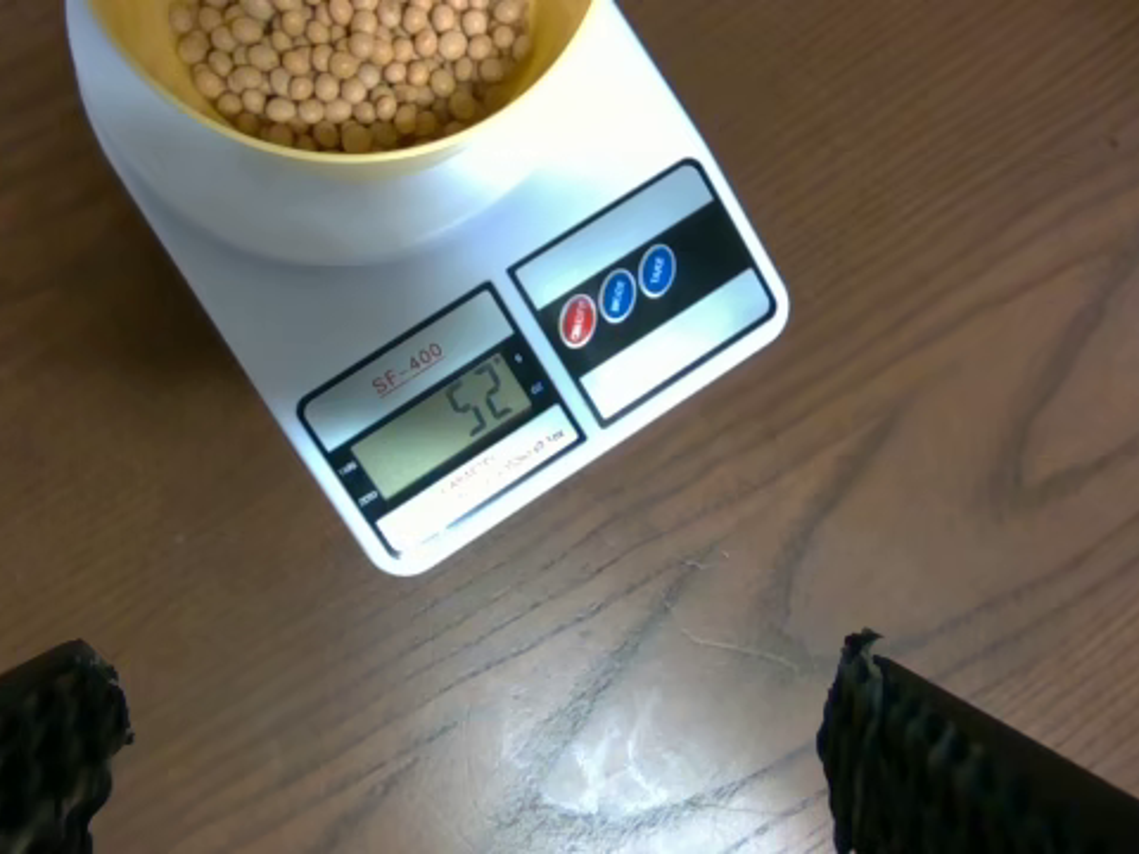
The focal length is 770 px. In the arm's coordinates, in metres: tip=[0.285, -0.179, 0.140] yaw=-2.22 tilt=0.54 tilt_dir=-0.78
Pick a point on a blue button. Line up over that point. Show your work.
Blue button: pixel (658, 264)
Where the gripper would land: (438, 572)
Offset right in the picture ≈ 0.063 m
Offset up in the picture ≈ 0.093 m
Picture right, in the arm's axes = (cos(yaw), sin(yaw)) = (cos(-2.22), sin(-2.22)) = (-0.605, -0.797)
Picture up, in the arm's axes = (-sin(yaw), cos(yaw)) = (0.797, -0.605)
Move = offset right × picture right + offset up × picture up = 0.063 × (-0.605, -0.797) + 0.093 × (0.797, -0.605) = (0.036, -0.106) m
New position = tip + move = (0.285, -0.179) + (0.036, -0.106) = (0.321, -0.285) m
Length of the move = √(0.036² + (-0.106)²) = 0.112 m
Lined up to begin with (within 0.02 m)? 0.112 ≥ 0.02, so no
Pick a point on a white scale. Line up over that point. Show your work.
White scale: pixel (459, 366)
Where the gripper would land: (438, 572)
Offset right in the picture ≈ 0.005 m
Offset up in the picture ≈ 0.061 m
Picture right, in the arm's axes = (cos(yaw), sin(yaw)) = (cos(-2.22), sin(-2.22)) = (-0.605, -0.797)
Picture up, in the arm's axes = (-sin(yaw), cos(yaw)) = (0.797, -0.605)
Move = offset right × picture right + offset up × picture up = 0.005 × (-0.605, -0.797) + 0.061 × (0.797, -0.605) = (0.046, -0.041) m
New position = tip + move = (0.285, -0.179) + (0.046, -0.041) = (0.331, -0.220) m
Length of the move = √(0.046² + (-0.041)²) = 0.062 m
Lined up to begin with (within 0.02 m)? 0.062 ≥ 0.02, so no
